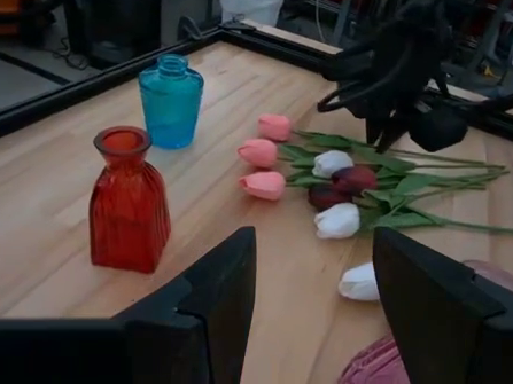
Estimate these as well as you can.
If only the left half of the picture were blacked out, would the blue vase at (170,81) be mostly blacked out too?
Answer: yes
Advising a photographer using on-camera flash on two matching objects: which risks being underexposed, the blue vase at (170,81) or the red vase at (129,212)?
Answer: the blue vase
